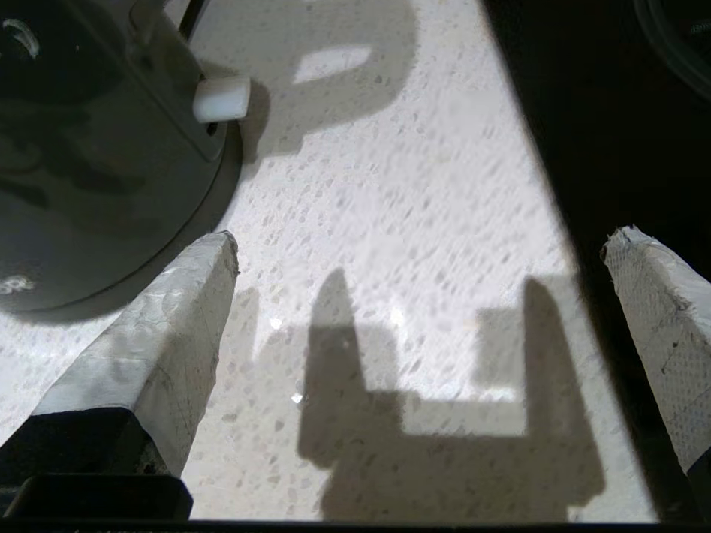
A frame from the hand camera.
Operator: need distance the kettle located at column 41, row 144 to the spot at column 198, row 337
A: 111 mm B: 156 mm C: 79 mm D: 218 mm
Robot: C
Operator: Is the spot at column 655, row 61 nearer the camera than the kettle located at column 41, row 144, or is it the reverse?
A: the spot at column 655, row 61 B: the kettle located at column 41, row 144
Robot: B
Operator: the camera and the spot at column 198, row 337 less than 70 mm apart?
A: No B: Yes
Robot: A
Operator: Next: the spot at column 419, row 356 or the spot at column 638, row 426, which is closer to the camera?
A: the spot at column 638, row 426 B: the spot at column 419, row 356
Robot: A
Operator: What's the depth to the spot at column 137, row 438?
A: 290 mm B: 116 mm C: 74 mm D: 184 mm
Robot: C
